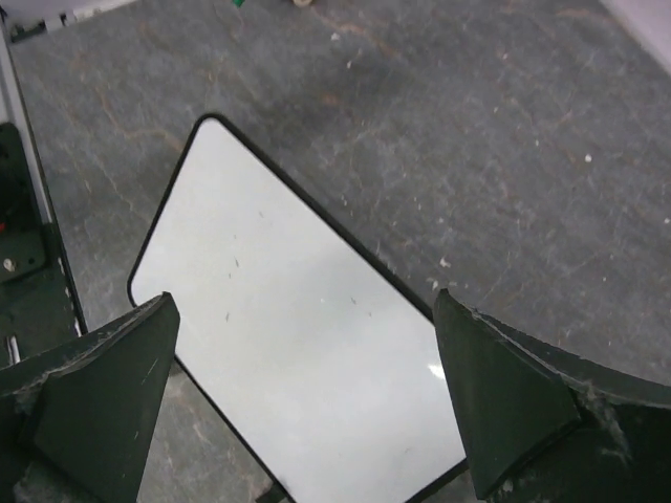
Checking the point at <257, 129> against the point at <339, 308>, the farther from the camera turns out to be the point at <257, 129>.
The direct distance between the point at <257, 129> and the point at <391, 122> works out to 153 millimeters.
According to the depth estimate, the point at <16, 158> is 490 millimeters from the camera.
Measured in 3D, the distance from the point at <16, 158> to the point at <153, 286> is 258 millimeters.
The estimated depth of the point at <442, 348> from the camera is 145 millimeters.
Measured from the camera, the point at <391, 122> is 517 millimeters away.
